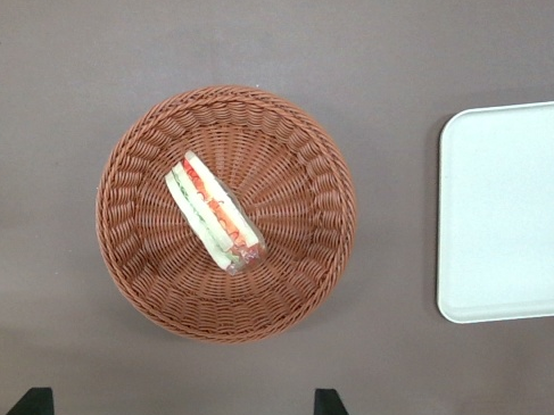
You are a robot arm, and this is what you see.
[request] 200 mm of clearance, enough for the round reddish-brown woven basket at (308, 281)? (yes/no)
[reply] no
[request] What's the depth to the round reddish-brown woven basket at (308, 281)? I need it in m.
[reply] 0.530 m
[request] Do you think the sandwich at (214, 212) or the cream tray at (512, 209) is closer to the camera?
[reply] the sandwich
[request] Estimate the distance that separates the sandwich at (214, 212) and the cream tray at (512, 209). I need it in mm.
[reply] 375 mm
